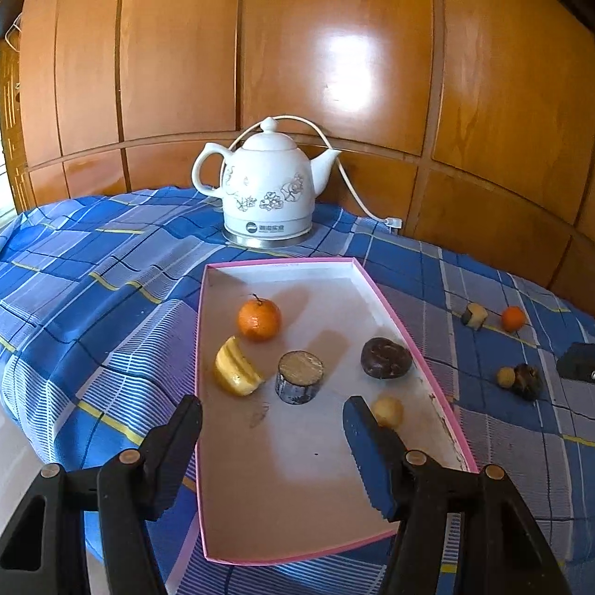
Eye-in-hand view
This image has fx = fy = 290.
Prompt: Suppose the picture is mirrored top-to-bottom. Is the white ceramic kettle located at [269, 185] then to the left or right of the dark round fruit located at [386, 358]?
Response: left

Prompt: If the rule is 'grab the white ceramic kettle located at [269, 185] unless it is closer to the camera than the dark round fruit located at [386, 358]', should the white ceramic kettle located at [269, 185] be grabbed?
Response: yes

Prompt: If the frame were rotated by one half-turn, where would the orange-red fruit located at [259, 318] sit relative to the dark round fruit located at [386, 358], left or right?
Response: right

